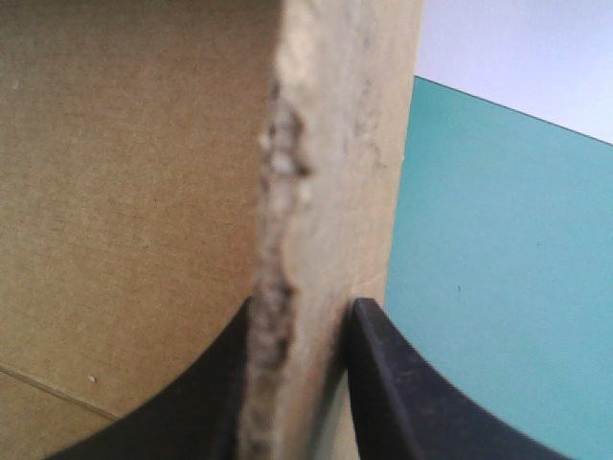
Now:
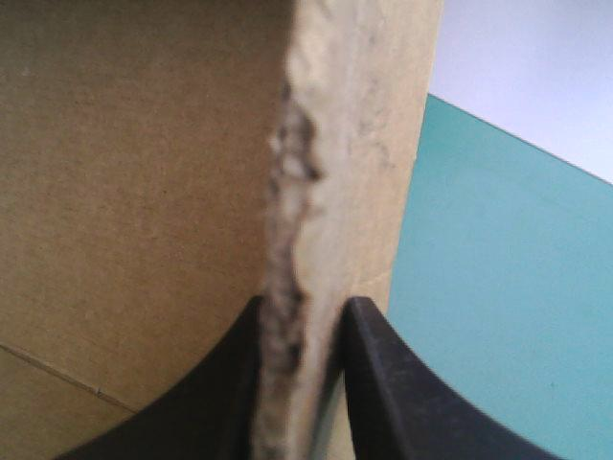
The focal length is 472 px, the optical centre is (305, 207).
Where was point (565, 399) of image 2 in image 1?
[456, 291]
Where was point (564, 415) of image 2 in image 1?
[455, 304]
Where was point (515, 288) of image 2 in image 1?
[414, 209]
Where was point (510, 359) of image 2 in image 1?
[408, 266]
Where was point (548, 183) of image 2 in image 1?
[443, 120]
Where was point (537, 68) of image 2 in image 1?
[434, 24]
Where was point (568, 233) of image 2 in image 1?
[460, 158]
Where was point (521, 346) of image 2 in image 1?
[418, 254]
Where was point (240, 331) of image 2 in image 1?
on the gripper
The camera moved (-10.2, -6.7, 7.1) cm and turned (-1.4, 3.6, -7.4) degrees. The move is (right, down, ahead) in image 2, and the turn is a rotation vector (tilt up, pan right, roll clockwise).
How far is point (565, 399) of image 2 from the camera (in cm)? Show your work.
Match in image 1: (456, 291)
Lens distortion: small
Without the rotation = (456, 291) rotated by (1.4, -3.6, 7.4) degrees = (412, 294)
Parallax in x = 412 - 565 = -153 px
Pixels from centre = 412 - 305 = 107 px
Depth = (focal length * move right - pixels from centre * move ahead) / parallax = (472 * (-10.2) - 107 * 7.1) / (-153) = (-4814.4 - 759.7) / (-153) = -5574.1 / (-153) = 36.4 cm
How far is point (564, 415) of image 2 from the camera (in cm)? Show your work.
Match in image 1: (455, 304)
Lens distortion: small
Without the rotation = (455, 304) rotated by (1.4, -3.6, 7.4) degrees = (410, 307)
Parallax in x = 410 - 564 = -154 px
Pixels from centre = 410 - 305 = 105 px
Depth = (focal length * move right - pixels from centre * move ahead) / parallax = (472 * (-10.2) - 105 * 7.1) / (-154) = (-4814.4 - 745.5) / (-154) = -5559.9 / (-154) = 36.1 cm
